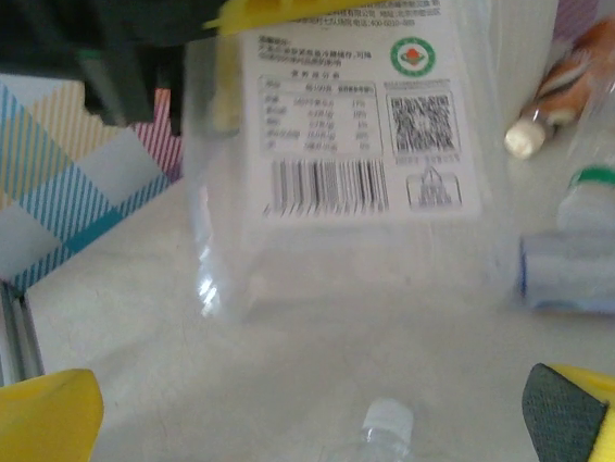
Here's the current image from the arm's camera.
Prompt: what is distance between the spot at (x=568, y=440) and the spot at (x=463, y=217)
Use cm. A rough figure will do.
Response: 5 centimeters

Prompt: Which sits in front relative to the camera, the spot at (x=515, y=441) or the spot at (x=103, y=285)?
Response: The spot at (x=515, y=441)

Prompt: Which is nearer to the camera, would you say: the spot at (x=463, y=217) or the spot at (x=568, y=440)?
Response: The spot at (x=568, y=440)

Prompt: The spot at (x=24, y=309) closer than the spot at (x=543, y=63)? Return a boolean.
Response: False

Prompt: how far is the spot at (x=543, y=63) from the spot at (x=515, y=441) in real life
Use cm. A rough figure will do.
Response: 35 centimeters

